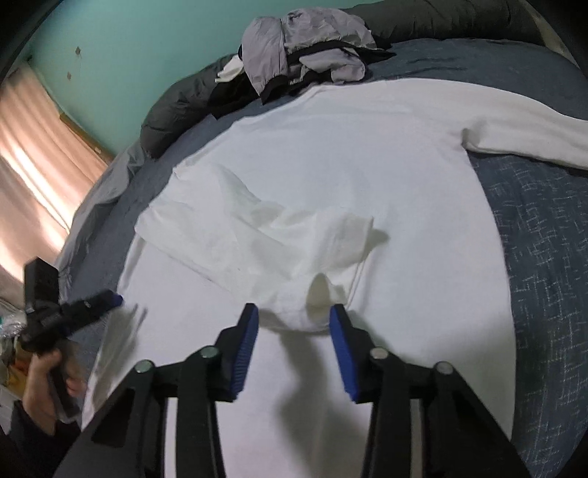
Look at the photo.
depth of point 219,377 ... 6.9 cm.
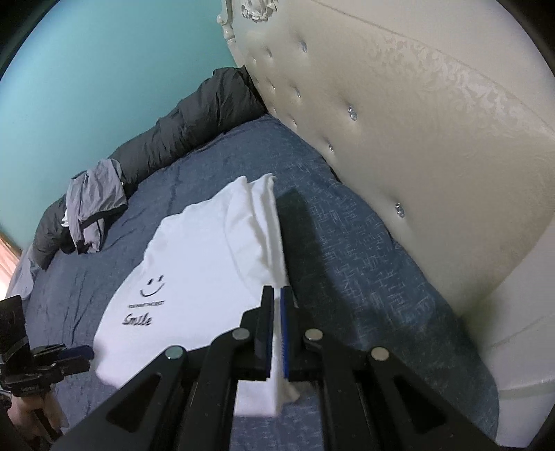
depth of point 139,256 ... 47.4 cm.
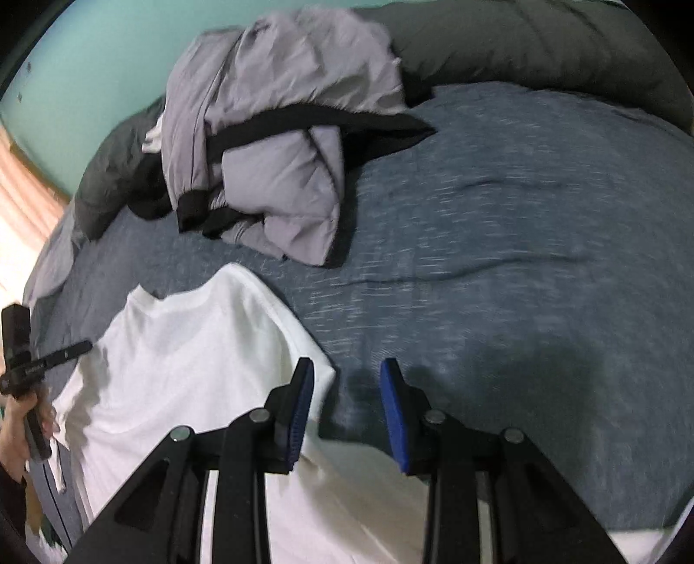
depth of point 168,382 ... 19.2 cm.
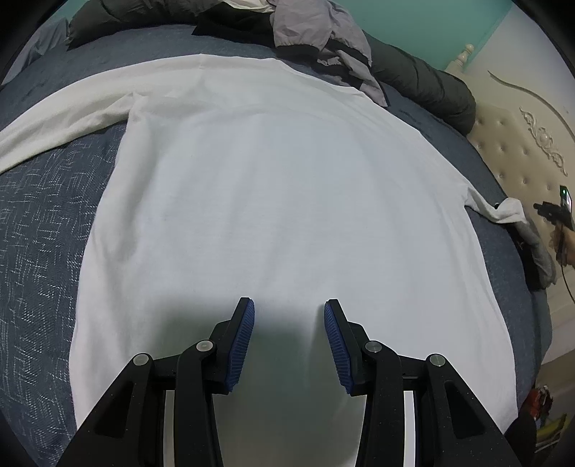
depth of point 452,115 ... 67.1 cm.
